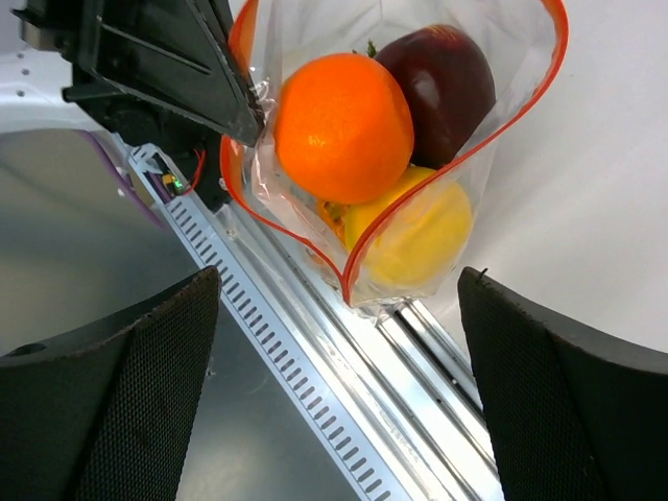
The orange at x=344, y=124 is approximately 7.4 cm in width.
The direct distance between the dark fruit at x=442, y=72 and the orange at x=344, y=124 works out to 6.9 cm.
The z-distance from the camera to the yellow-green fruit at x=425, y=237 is 23.7 cm.
